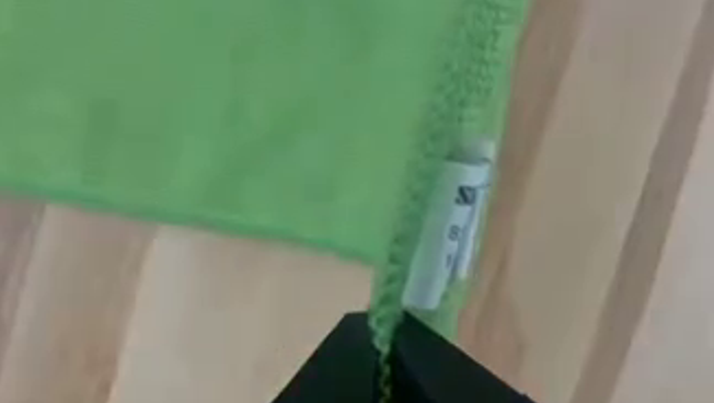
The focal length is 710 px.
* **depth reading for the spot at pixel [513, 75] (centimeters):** 28.3
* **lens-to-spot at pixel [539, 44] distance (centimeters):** 28.4
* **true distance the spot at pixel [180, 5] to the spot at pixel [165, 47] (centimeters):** 1.7
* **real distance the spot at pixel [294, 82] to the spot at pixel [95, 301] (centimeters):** 11.6
